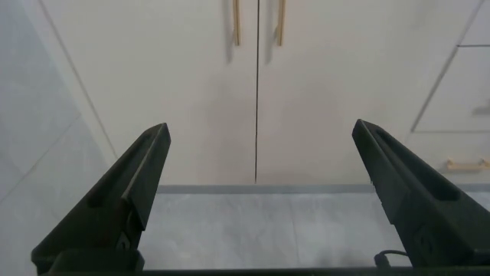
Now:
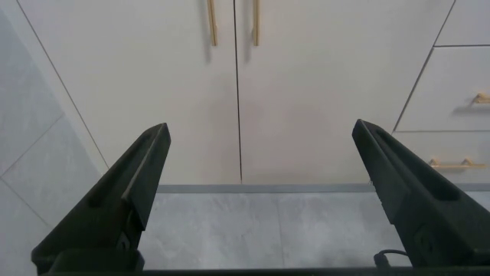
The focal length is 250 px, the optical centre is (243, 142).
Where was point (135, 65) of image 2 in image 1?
[154, 65]
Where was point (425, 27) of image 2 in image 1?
[449, 27]
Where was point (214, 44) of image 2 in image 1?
[237, 44]
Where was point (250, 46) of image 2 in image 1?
[273, 46]
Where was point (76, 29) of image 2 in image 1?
[97, 28]
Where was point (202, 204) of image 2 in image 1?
[214, 204]
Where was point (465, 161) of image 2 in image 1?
[482, 162]
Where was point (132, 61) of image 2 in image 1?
[151, 61]
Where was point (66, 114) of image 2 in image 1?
[82, 114]
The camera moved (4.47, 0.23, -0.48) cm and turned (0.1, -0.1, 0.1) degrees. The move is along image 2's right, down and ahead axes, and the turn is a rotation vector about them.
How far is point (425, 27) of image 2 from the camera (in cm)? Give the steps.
Same point in image 1: (449, 27)
Lens distortion: too large to triangulate
Depth by eye: about 47.1 cm
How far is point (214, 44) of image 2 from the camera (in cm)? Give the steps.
Same point in image 1: (237, 44)
Lens distortion: small
Corrected for the turn = (237, 44) rotated by (-0.1, 0.1, -0.1) degrees = (237, 45)
Parallax in x = 237 - 214 = 23 px
Pixels from centre = 237 - 243 = -6 px
Depth = (focal length * move right - pixels from centre * move ahead) / parallax = (250 * 4.47 - (-6) * (-0.48)) / 23 = (1117.5 - 2.88) / 23 = 1114.62 / 23 = 48.5 cm
